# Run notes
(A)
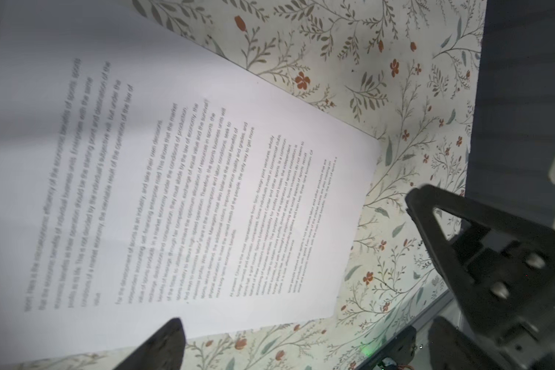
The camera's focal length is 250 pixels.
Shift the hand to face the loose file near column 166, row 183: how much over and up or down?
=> 0.098 metres to the left, 0.013 metres up
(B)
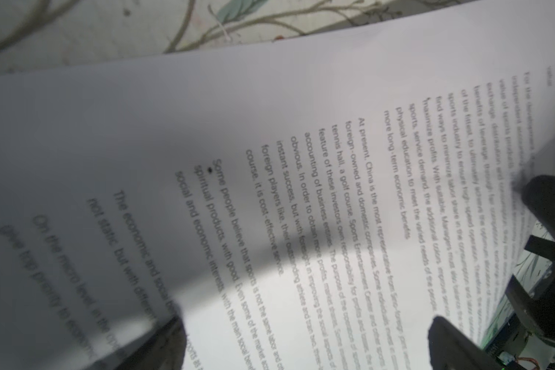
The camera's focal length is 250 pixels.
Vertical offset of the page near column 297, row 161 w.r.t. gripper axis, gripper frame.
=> 0.053 metres up
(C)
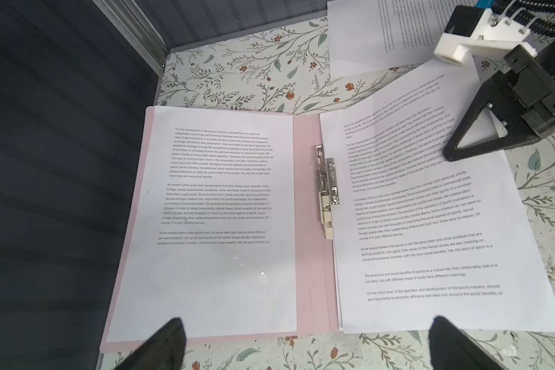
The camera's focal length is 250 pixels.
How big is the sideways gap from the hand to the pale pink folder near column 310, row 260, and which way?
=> 0.009 metres to the right
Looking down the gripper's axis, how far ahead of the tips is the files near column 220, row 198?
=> about 0.248 metres
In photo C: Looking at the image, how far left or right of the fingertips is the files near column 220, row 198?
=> 0.118 metres to the left
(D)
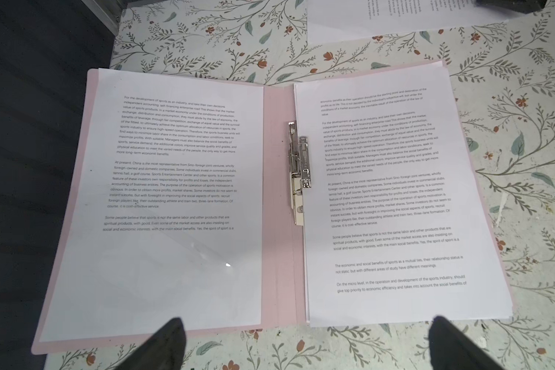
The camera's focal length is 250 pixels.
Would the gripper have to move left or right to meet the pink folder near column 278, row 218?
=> left
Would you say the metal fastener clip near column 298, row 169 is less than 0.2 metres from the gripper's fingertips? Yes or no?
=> no
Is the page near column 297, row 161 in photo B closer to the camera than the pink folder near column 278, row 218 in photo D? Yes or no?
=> yes
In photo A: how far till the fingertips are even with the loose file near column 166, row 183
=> about 0.100 metres
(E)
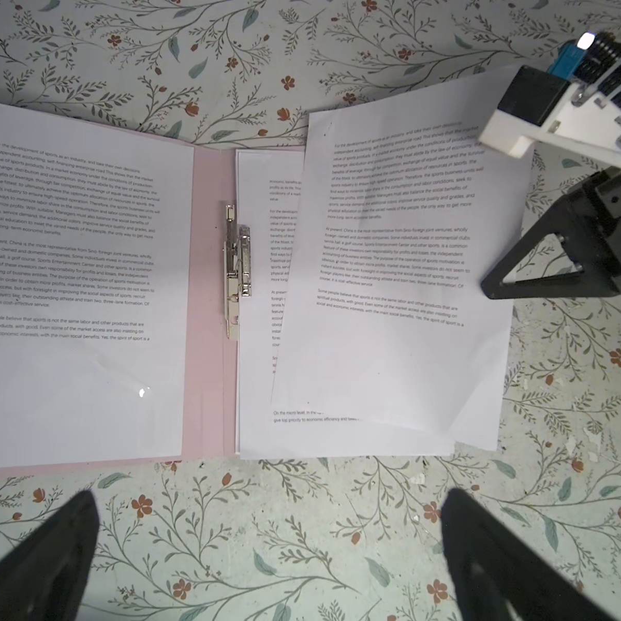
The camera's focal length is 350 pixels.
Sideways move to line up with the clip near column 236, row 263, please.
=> 0.029 metres to the left
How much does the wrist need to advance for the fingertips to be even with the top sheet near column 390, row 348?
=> about 0.222 metres
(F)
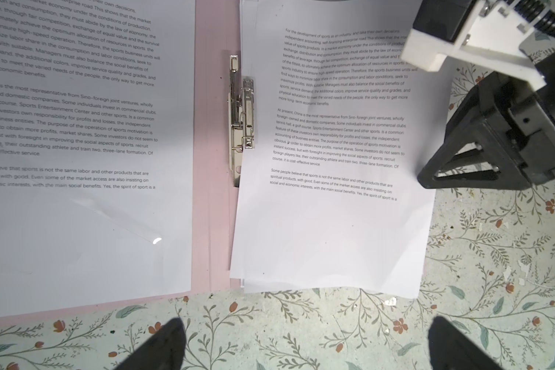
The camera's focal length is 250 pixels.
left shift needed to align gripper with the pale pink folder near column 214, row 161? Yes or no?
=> yes
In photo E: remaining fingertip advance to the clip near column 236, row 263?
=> about 0.284 metres
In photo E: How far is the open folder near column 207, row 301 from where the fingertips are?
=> about 0.281 metres
